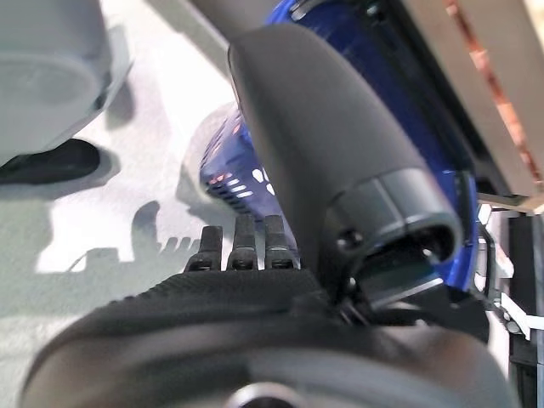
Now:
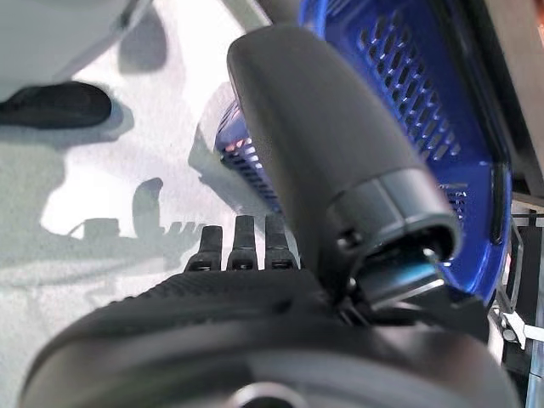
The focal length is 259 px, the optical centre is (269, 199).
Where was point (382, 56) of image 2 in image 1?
hidden
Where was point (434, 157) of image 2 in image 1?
hidden
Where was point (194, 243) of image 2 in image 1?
hidden
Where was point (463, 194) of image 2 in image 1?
hidden
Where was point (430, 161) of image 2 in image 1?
hidden
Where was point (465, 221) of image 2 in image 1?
hidden
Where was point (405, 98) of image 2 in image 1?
hidden
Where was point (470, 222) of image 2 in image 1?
hidden
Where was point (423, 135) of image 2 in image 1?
hidden
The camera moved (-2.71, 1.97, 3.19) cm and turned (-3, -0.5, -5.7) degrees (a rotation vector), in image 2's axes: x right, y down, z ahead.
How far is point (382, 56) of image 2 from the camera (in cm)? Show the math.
Same point in image 1: hidden, so can't triangulate
Estimated depth ≈ 40.5 cm
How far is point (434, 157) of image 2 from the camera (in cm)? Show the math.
Same point in image 1: hidden, so can't triangulate
Estimated depth ≈ 48.2 cm
